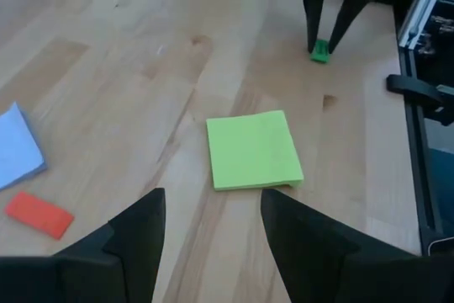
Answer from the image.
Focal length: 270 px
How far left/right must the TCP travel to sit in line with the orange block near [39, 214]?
Left 12.7cm.
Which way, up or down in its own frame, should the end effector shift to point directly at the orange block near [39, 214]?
Down.
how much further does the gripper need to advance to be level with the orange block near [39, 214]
8.4cm.
